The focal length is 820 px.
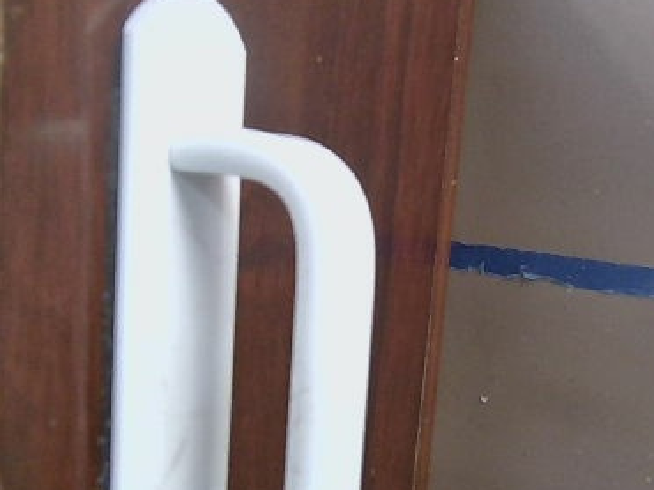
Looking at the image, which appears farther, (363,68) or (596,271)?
(596,271)

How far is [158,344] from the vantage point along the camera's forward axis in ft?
0.445

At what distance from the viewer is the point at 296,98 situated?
18.1 cm

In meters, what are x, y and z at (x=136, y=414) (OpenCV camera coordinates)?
(-0.031, 0.028, 0.134)

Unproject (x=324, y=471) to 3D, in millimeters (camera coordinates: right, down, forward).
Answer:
(0, 34, 121)

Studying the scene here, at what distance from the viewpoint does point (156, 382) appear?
0.136m

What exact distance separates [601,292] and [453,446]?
2.97 inches

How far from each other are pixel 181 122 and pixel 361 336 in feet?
0.147

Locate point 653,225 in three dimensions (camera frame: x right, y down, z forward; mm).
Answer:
(101, -6, 251)

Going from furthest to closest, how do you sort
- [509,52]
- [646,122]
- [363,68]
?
1. [509,52]
2. [646,122]
3. [363,68]

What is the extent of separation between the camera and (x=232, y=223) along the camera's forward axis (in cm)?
14.6

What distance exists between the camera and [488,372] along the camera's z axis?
27.8cm

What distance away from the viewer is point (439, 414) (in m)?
0.287

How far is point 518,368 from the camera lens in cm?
27.3

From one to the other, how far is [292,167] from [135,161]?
0.086 ft

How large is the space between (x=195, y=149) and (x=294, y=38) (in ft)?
0.190

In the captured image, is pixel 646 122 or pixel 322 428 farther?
pixel 646 122

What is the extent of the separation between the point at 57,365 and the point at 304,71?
0.088m

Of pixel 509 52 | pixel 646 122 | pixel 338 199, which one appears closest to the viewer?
pixel 338 199

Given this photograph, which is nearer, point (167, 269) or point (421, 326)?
point (167, 269)

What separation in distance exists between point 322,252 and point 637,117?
170 mm

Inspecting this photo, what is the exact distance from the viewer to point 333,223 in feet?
0.390

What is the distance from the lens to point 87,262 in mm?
128
